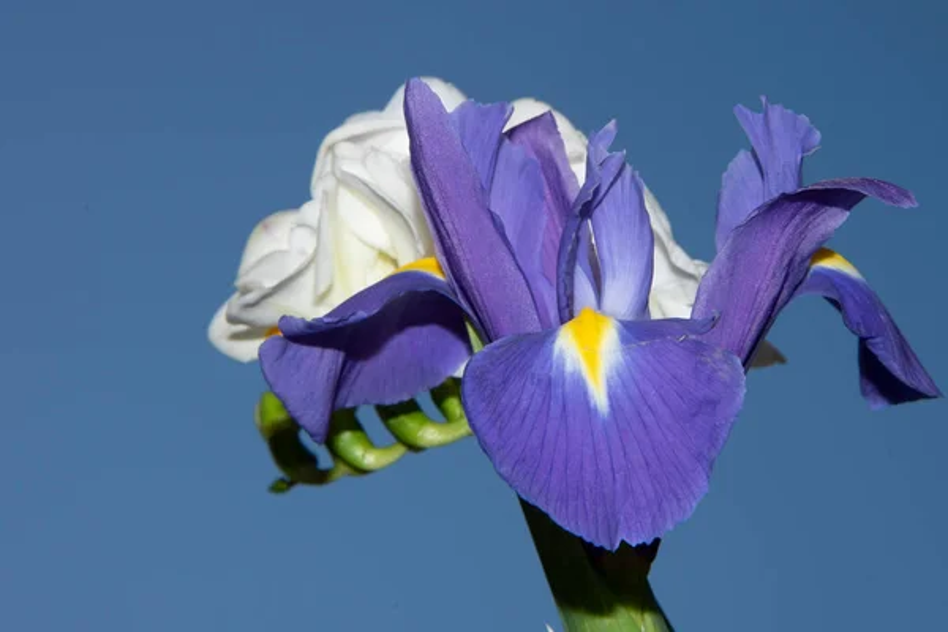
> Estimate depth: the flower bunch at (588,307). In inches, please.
I'd say 9.2 inches.
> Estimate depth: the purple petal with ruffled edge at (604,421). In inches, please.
I'd say 8.5 inches.
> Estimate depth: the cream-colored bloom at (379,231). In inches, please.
I'd say 10.4 inches.
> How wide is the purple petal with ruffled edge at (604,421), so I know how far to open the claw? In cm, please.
About 2.7 centimeters across.
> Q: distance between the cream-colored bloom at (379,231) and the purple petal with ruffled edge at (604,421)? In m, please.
approx 0.057 meters
